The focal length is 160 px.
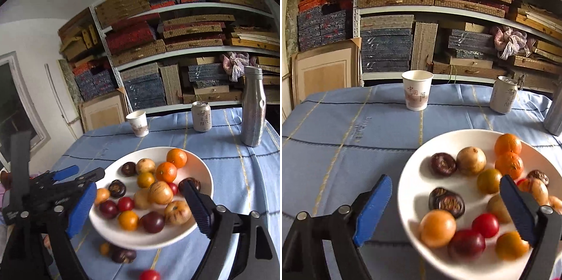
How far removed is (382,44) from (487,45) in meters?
0.804

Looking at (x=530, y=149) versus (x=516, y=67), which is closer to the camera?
(x=530, y=149)

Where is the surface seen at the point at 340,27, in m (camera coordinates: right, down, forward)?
(-0.676, -0.853, 0.933)

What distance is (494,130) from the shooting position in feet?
1.121

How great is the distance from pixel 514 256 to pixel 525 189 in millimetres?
85

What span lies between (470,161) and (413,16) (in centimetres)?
114.9

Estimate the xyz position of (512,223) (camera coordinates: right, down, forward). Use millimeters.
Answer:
(115, 114, 171)

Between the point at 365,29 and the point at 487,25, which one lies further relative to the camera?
the point at 487,25

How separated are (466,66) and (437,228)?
122.7 centimetres

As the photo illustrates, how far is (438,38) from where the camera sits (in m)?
1.126

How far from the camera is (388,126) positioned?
343mm

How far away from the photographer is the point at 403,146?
299 millimetres

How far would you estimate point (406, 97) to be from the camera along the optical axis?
1.248ft

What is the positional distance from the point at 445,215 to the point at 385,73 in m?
1.234

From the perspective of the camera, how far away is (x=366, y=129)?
13.13 inches

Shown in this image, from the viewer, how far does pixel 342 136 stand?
31.4cm

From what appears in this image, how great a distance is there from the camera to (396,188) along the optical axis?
231 millimetres

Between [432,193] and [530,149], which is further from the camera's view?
[530,149]

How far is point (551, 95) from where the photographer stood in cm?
119.2

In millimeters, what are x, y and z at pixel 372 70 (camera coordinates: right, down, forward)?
(-405, -540, 1164)

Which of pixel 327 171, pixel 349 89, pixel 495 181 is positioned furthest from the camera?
pixel 349 89

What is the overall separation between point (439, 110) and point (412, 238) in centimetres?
31.5

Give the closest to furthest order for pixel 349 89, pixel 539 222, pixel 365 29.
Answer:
1. pixel 539 222
2. pixel 349 89
3. pixel 365 29
